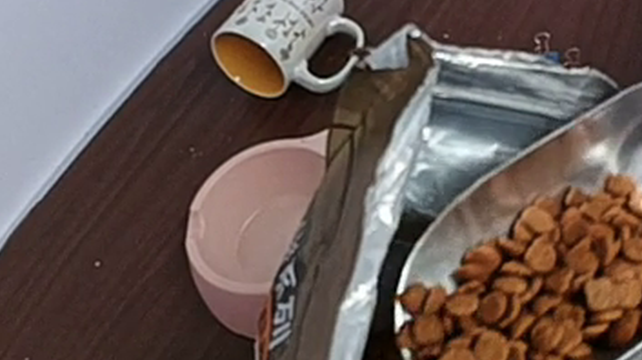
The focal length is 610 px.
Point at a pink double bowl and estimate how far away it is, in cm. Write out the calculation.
Pixel: (248, 210)
Edges: (207, 306), (278, 141)
Size in the image = √((278 - 207)² + (306 - 141)²) = 180 px
True size ≈ 14.2 cm
Depth = focal length · true size / size in the image = 610 · 14.2 / 180 = 48.1 cm
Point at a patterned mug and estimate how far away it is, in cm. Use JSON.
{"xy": [291, 11], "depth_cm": 55.9}
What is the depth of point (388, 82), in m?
0.148
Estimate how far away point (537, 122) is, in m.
0.171
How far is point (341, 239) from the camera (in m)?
0.117
